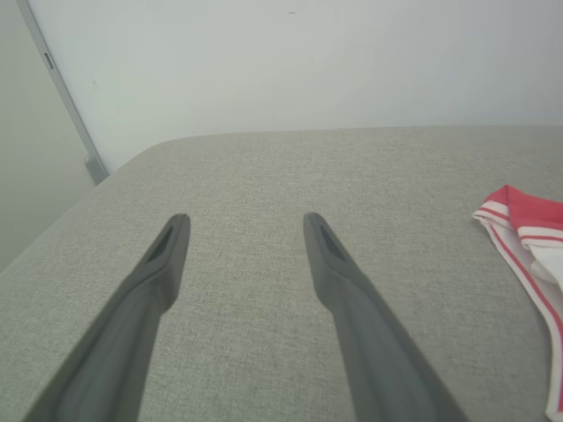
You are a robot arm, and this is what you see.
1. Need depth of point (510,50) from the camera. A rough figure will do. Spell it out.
twenty inches
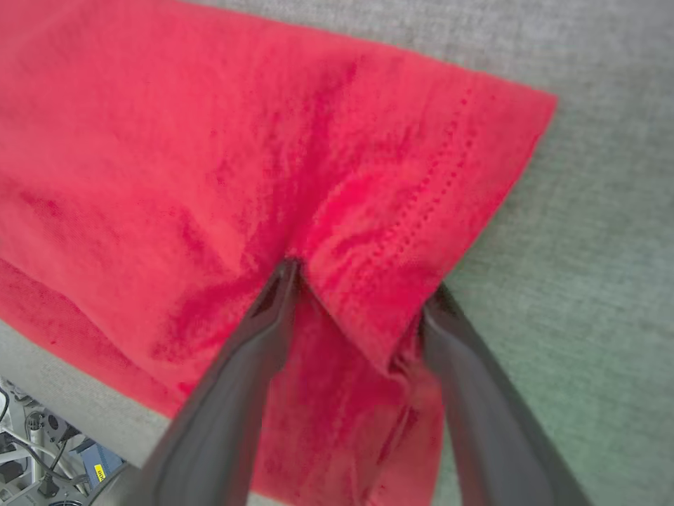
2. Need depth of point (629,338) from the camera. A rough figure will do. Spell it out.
three inches
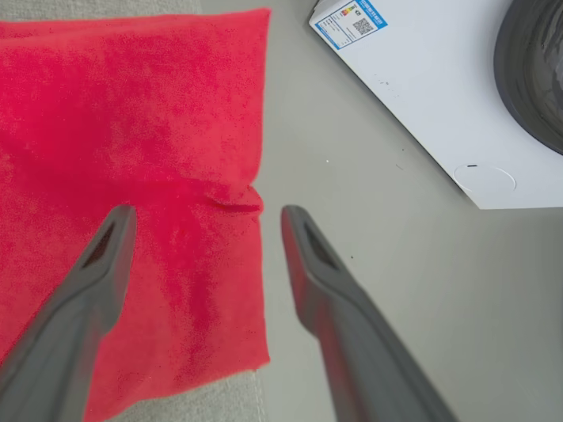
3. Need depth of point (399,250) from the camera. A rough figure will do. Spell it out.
twenty-eight inches
